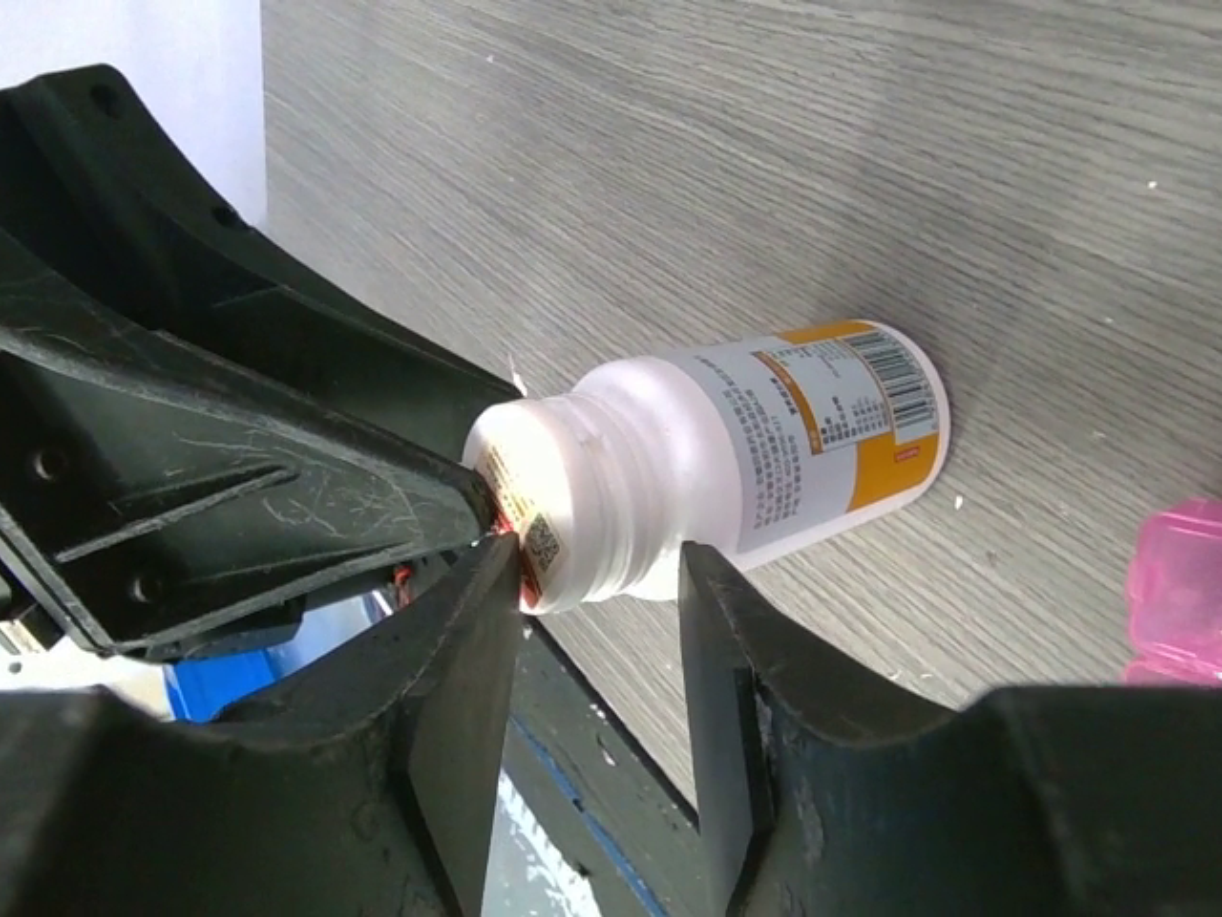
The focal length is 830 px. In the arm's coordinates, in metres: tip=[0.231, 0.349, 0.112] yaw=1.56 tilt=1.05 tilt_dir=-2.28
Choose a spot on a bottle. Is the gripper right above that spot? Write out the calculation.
Bottle: at (743, 447)
Spot straight below the gripper: (593, 554)
Offset right in the picture ≈ 0.009 m
Offset up in the picture ≈ 0.017 m
Picture right, in the arm's axes = (cos(yaw), sin(yaw)) = (cos(1.56), sin(1.56)) = (0.011, 1.000)
Picture up, in the arm's axes = (-sin(yaw), cos(yaw)) = (-1.000, 0.011)
Move = offset right × picture right + offset up × picture up = 0.009 × (0.011, 1.000) + 0.017 × (-1.000, 0.011) = (-0.017, 0.009) m
Goal = tip + move = (0.231, 0.349) + (-0.017, 0.009) = (0.214, 0.358) m
Distance to move = √((-0.017)² + 0.009²) = 0.019 m
Lined up (within 0.02 m)? 0.019 < 0.02, so yes
